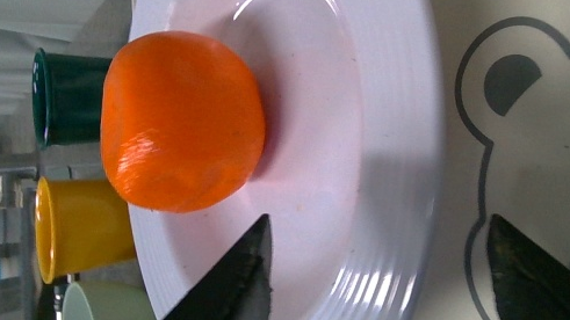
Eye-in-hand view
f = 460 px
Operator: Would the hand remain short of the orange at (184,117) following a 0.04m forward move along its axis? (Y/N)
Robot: Y
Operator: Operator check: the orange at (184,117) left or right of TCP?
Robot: Left
